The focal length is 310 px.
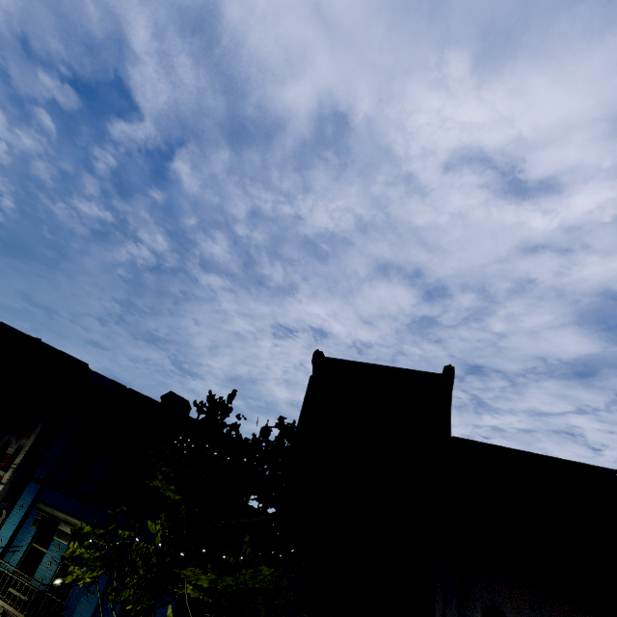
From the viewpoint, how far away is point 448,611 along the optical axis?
323 inches

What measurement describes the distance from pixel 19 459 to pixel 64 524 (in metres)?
4.54

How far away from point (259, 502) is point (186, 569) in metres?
2.27

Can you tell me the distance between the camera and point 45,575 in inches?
433

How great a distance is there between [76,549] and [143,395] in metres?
15.5

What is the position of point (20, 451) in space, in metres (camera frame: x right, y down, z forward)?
(-13.48, 6.71, 14.45)

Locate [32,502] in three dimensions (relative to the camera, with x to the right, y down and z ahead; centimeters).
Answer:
(-1112, 782, 1242)

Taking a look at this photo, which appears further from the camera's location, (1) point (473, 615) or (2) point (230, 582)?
(1) point (473, 615)

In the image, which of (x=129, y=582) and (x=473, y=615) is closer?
(x=129, y=582)

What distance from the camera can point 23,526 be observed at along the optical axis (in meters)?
12.2

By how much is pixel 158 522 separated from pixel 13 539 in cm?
848

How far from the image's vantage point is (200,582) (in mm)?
6168

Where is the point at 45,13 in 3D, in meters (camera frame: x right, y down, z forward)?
(-67.59, -76.03, 79.38)

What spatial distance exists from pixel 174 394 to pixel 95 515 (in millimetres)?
5065

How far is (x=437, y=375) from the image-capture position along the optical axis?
1152cm

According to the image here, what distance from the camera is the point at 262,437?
23.9 feet

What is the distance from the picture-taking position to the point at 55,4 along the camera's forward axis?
3123 inches

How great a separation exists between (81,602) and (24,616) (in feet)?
4.68

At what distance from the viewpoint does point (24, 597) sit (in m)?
10.1

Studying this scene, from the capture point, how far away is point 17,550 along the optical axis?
11.6 m
